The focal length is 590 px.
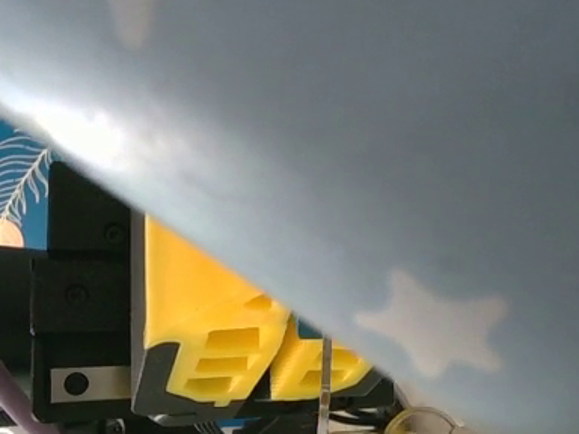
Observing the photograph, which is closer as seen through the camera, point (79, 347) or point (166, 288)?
point (166, 288)

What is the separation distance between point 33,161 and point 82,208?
0.64 metres

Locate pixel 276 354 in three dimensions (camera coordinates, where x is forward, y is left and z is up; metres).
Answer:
(0.129, 0.003, -0.031)

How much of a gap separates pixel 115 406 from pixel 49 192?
0.195ft

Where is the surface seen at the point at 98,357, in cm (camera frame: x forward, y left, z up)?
(15.8, 5.1, -3.8)

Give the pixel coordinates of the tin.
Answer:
(516, 139)

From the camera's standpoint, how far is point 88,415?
0.516 ft

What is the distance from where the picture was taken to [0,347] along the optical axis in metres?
0.20

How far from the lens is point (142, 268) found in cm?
11.0

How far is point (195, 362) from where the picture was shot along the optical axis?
113 millimetres

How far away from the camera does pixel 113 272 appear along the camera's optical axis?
158 millimetres

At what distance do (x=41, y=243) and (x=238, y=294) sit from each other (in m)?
0.72

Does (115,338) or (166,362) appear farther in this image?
(115,338)

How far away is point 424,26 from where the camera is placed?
0.107ft

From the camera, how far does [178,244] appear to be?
0.332 feet

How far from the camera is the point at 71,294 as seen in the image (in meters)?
0.15

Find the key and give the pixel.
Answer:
(323, 418)

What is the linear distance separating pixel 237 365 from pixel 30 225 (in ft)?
2.29
